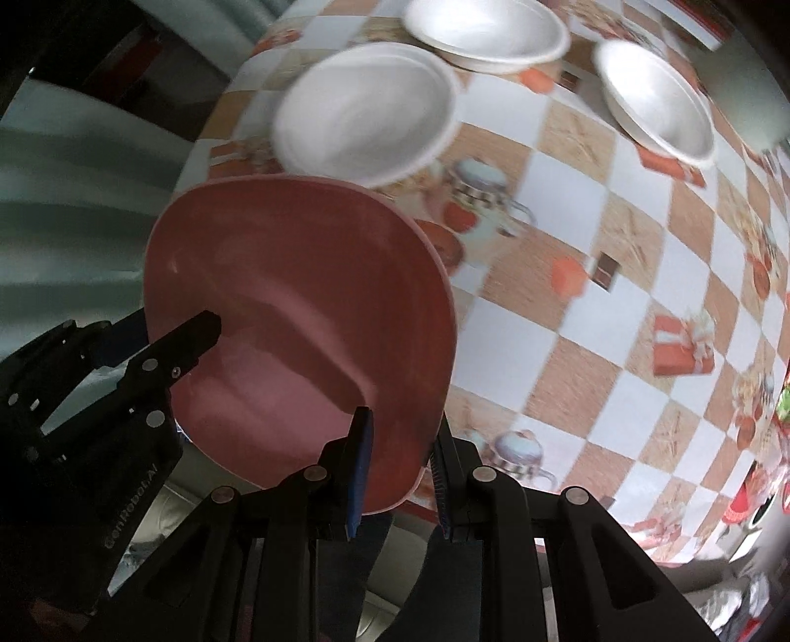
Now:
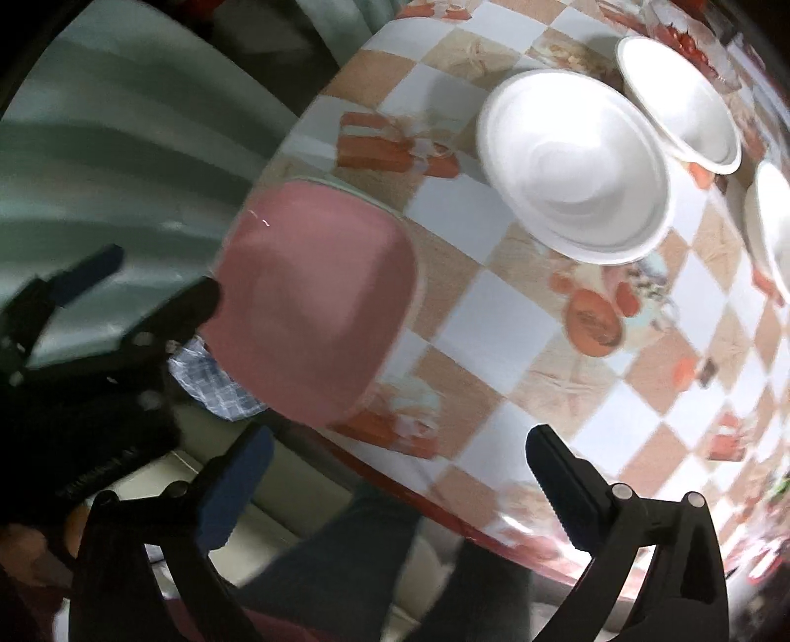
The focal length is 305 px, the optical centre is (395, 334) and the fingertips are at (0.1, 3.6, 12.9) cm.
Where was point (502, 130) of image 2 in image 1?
[296, 119]
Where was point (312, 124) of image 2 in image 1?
[192, 164]
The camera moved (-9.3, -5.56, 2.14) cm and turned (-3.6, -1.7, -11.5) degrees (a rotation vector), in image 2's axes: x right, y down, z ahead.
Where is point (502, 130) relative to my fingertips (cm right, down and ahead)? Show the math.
In image 1: (296, 119)
Lens distortion: too large to triangulate
Depth ~ 13.2 cm
Right of the camera ~ 5.9 cm
Down from the camera ~ -11.2 cm
From the fingertips = (right, down, depth) - fingertips = (5.9, -11.2, 13.2) - (0.1, 3.6, 12.9) = (5.8, -14.8, 0.3) cm
Between the fingers? no
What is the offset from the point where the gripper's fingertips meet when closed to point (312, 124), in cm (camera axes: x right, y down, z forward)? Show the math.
In image 1: (192, 164)
Lens distortion: too large to triangulate
Depth ~ 19.2 cm
Right of the camera ~ -6.5 cm
Down from the camera ~ -16.6 cm
From the fingertips = (right, down, depth) - fingertips = (-6.5, -16.6, 19.2) - (0.1, 3.6, 12.9) = (-6.6, -20.2, 6.3) cm
Between the fingers? no
